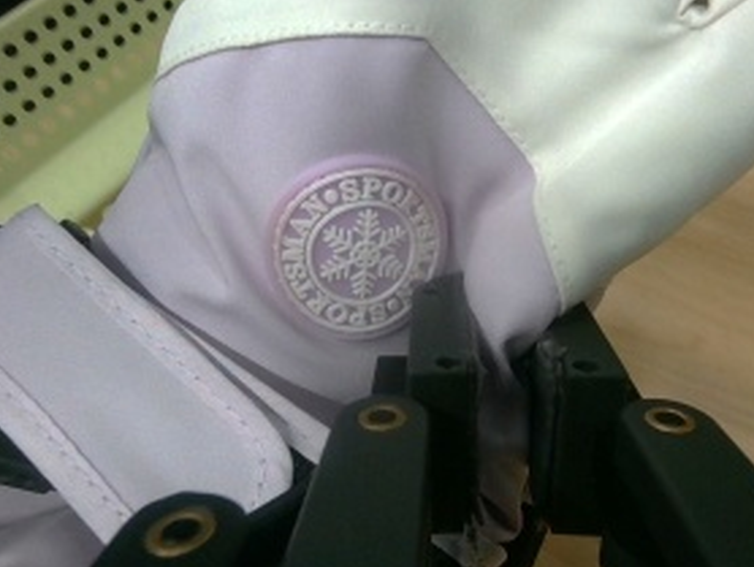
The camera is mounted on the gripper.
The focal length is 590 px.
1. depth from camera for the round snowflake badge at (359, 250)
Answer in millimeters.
84 mm
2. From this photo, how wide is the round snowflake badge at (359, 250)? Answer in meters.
0.021 m
